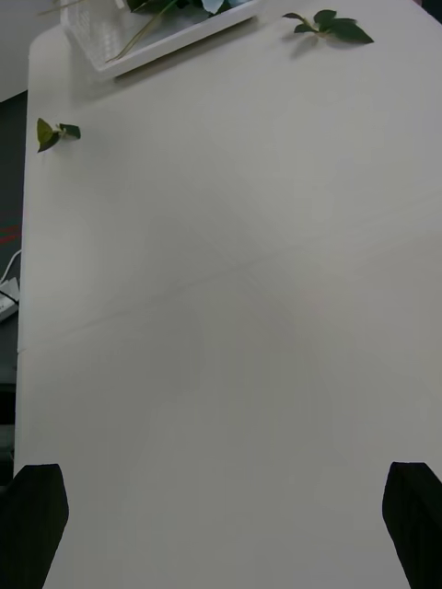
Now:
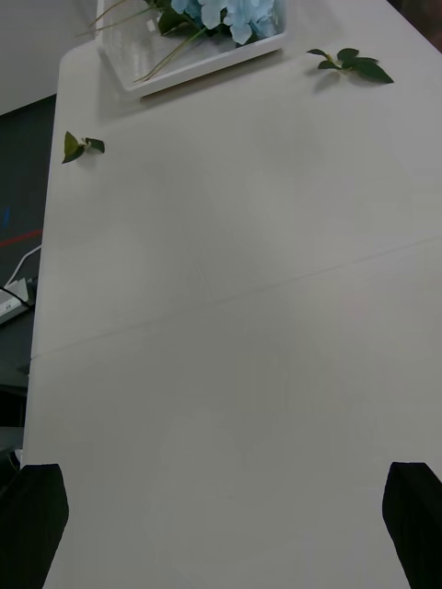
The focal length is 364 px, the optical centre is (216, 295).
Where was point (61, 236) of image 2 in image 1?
[41, 227]
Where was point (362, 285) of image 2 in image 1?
[350, 253]
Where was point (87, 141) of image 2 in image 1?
[62, 127]
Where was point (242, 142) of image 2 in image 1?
[220, 116]
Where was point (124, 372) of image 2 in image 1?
[113, 359]
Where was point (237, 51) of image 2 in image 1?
[209, 22]
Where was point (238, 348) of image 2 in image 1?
[226, 326]
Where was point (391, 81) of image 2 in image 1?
[371, 41]
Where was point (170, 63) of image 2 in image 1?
[142, 41]
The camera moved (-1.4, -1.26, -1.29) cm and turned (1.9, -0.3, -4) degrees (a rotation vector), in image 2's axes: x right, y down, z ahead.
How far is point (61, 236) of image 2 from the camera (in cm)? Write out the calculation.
In image 1: (41, 227)
Lens distortion: small
With the camera's turn undone = (41, 227) rotated by (-1.9, 0.3, 4) degrees = (49, 228)
Disparity in x = 49 - 61 = -12 px
Pixels from centre = 49 - 216 = -167 px
Depth = (focal length * move right - pixels from centre * move ahead) / disparity = (364 * (-1.4) - (-167) * (-1.29)) / (-12) = (-509.6 - 215.43) / (-12) = -725.03 / (-12) = 60.4 cm
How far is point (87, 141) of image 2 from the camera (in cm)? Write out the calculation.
In image 1: (62, 127)
Lens distortion: small
With the camera's turn undone = (62, 127) rotated by (-1.9, 0.3, 4) degrees = (78, 132)
Disparity in x = 78 - 87 = -9 px, too small to triangulate
Depth by eye: about 70.2 cm
